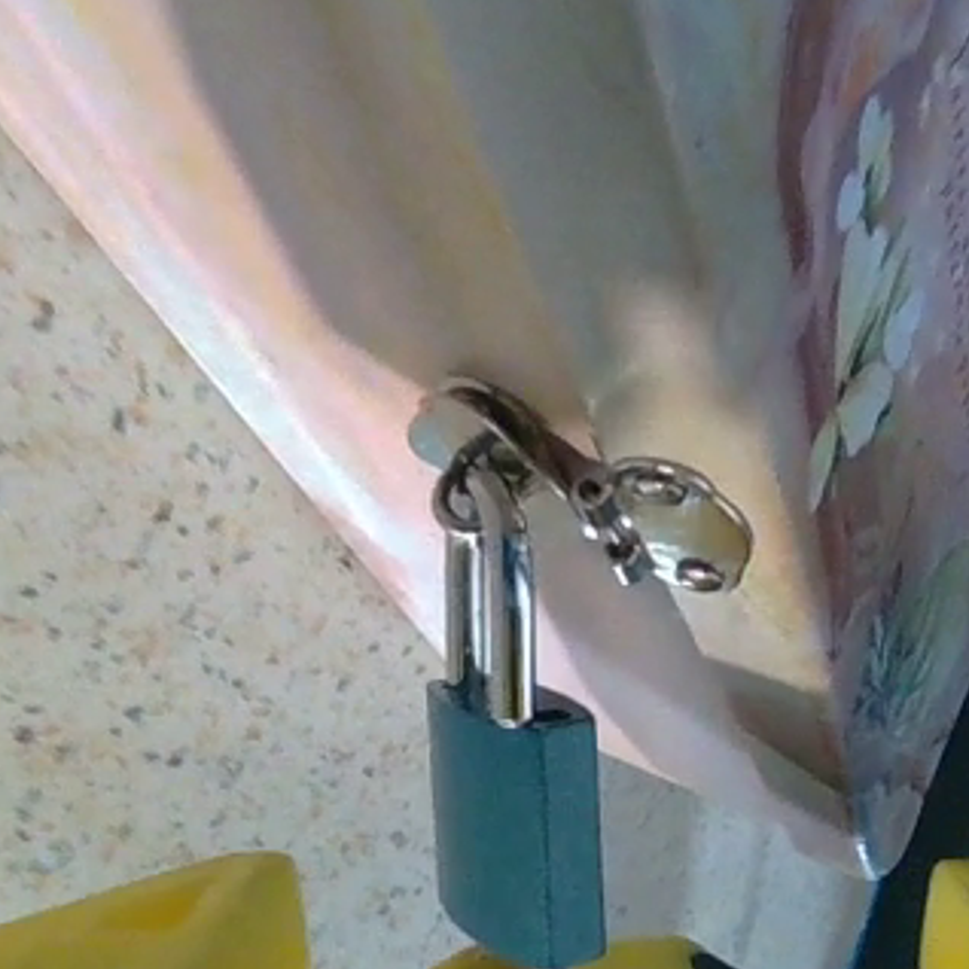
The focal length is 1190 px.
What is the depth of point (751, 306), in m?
0.09
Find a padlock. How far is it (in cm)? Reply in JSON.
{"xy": [513, 751], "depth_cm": 11.0}
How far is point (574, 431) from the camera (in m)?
0.11
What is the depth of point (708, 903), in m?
0.40
